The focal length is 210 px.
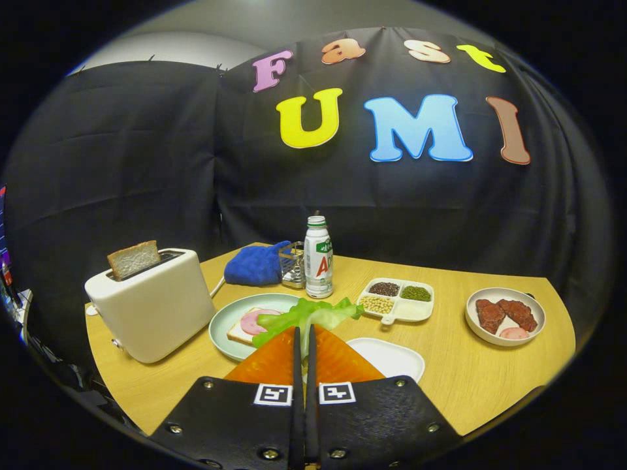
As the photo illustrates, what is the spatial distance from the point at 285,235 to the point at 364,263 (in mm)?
423

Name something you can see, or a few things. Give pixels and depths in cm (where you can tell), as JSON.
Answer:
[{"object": "white bottle", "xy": [318, 257], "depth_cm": 45.0}, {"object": "wooden table", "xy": [469, 373]}, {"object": "pale green plate", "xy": [229, 313], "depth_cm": 38.6}, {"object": "leafy greens", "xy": [310, 315]}, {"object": "toaster", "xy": [153, 311], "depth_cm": 24.3}, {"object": "blue cloth", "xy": [256, 265], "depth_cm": 56.8}]

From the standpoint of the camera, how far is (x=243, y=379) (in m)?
0.07

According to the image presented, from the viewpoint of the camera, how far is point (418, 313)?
356 mm

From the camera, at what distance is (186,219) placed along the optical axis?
1002 millimetres

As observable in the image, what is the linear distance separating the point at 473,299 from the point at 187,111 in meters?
1.50

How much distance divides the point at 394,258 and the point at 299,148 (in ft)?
2.06

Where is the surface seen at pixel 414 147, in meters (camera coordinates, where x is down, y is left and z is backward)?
(-0.340, -0.339, -0.605)

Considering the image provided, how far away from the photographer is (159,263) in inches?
11.71

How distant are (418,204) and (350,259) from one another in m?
0.32

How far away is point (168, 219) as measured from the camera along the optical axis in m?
0.91

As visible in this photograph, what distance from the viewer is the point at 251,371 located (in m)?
0.08

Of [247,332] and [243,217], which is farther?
[243,217]

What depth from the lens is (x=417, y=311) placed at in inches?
14.34

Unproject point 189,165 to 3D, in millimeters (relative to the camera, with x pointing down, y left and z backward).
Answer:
(-439, 661, -959)

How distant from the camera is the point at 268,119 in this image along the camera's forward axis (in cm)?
85.7

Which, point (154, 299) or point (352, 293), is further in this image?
point (352, 293)
